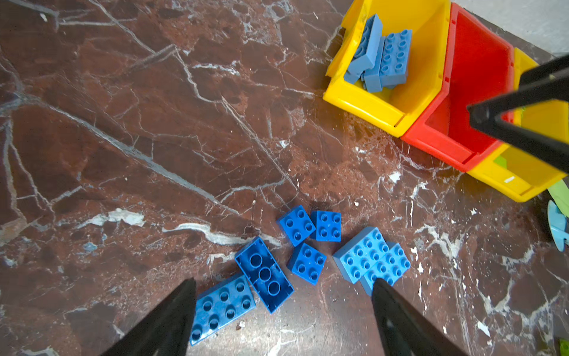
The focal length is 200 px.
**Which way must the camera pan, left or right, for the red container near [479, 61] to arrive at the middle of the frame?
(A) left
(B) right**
B

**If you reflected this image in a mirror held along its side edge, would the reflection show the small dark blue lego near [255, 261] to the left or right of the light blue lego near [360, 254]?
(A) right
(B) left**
A

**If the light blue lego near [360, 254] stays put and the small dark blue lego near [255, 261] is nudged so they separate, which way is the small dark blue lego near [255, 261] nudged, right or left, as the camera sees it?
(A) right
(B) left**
B

